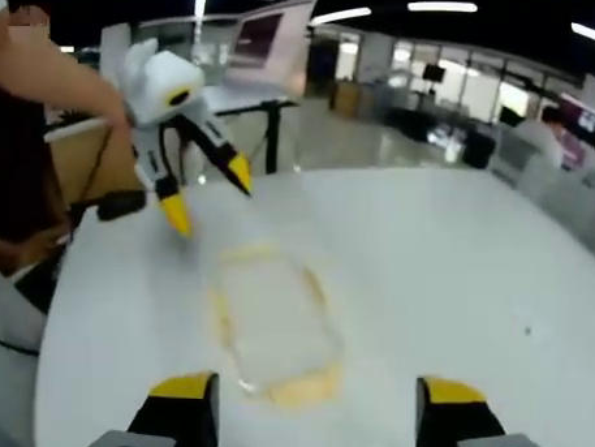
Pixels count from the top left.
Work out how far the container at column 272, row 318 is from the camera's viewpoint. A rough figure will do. The distance between the lens and the container at column 272, row 318 is 0.3 m.
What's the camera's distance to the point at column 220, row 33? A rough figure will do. The depth of the point at column 220, row 33 is 4.2 m.
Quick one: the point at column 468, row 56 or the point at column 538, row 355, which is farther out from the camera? Of the point at column 538, row 355 and the point at column 468, row 56, the one farther from the camera is the point at column 468, row 56.
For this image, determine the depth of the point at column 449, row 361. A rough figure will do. The point at column 449, row 361 appears at a camera distance of 0.2 m.
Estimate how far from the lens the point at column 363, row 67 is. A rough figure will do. By my estimate, the point at column 363, row 67 is 4.7 m from the camera.
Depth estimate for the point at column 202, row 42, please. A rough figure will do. The estimated depth of the point at column 202, row 42 from the camera is 4.2 m.
